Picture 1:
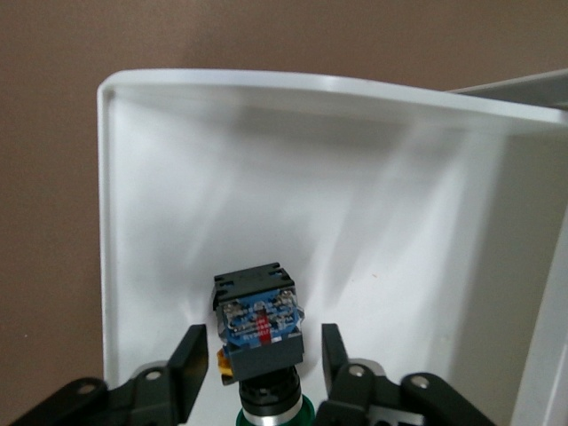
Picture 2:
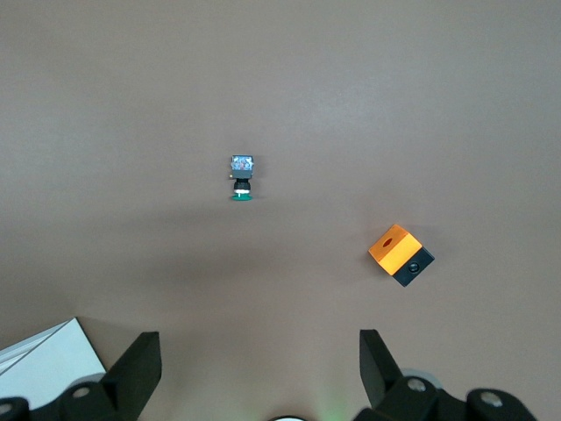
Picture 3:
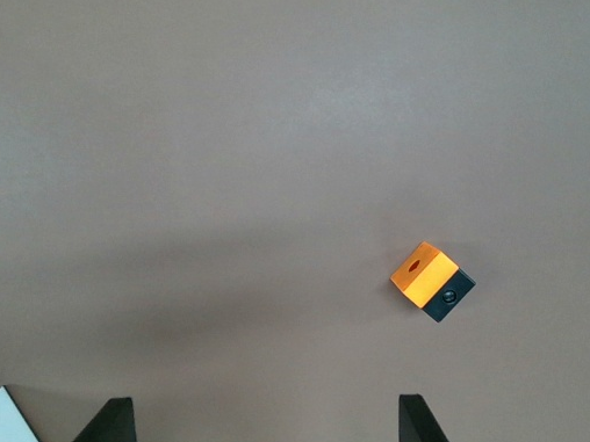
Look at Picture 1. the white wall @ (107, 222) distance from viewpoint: 14 centimetres.
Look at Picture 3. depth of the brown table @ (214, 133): 61 centimetres.
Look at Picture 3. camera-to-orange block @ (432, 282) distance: 56 centimetres.
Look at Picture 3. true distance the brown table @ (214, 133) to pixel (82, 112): 18 centimetres.
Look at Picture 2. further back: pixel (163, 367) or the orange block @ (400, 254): Pixel (163, 367).
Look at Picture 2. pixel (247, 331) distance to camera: 67 centimetres.
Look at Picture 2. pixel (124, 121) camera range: 60 centimetres.
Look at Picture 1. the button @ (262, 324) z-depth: 14 centimetres.
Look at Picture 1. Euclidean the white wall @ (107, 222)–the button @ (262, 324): 8 centimetres.
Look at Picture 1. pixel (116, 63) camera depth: 20 centimetres.
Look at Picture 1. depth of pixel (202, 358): 15 centimetres.
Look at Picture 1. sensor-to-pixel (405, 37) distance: 24 centimetres.
